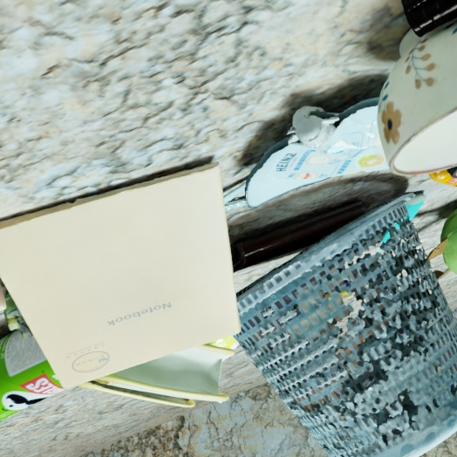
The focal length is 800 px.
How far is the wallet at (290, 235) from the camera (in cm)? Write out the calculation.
Opposite edges: (232, 257), (366, 211)
Physical size ≈ 13.1 cm
Size in pixels = √((366 − 232)² + (257 − 211)²) = 142 px
Depth = focal length × physical size ÷ size in pixels = 800 × 13.1 ÷ 142 = 73.8 cm
